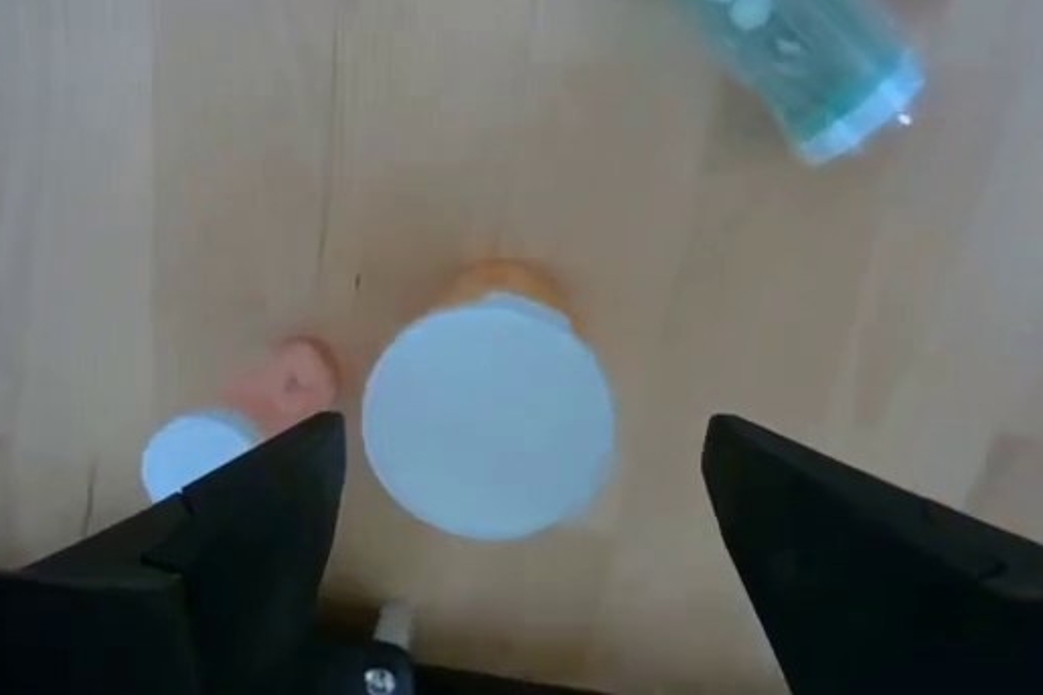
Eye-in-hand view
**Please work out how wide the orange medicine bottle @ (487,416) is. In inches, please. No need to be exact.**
approx. 2 inches

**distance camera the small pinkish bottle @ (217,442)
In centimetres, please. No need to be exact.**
approx. 13 centimetres

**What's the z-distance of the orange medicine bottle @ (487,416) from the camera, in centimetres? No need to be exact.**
approx. 12 centimetres

